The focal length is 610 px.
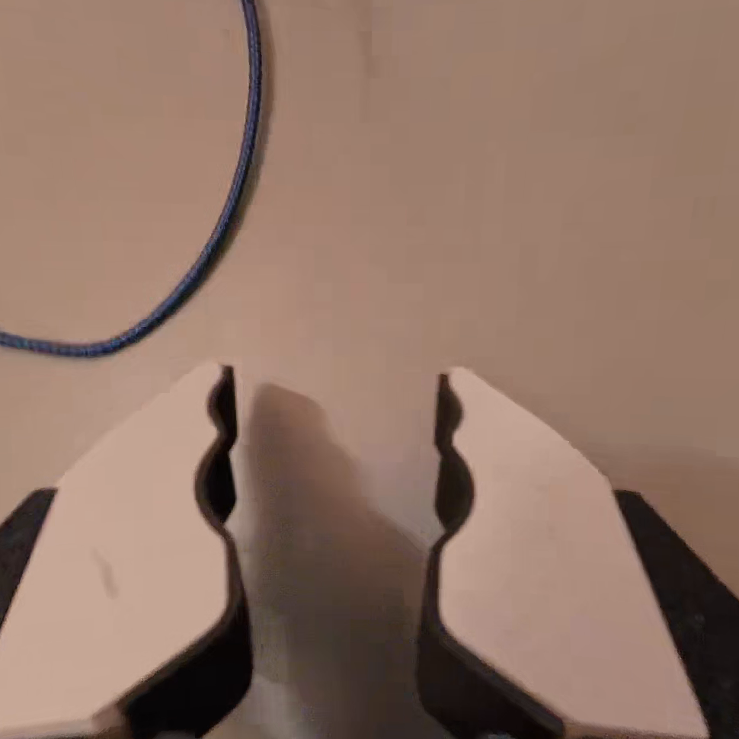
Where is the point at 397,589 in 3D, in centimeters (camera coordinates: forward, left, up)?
(14.8, -0.7, -5.6)

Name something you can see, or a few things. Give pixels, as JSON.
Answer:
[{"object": "blue cable", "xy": [255, 90]}]

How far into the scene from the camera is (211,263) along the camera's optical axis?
0.166 metres

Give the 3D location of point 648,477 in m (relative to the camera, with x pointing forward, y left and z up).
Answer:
(0.151, -0.068, -0.027)

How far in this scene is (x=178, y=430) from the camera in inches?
3.99

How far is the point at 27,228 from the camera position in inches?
6.73

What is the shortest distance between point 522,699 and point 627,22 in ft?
0.569

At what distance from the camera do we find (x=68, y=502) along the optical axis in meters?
0.085

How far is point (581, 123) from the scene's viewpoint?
16.8cm

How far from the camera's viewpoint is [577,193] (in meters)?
0.165

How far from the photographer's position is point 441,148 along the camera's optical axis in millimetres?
169

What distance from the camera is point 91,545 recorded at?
7.8 cm
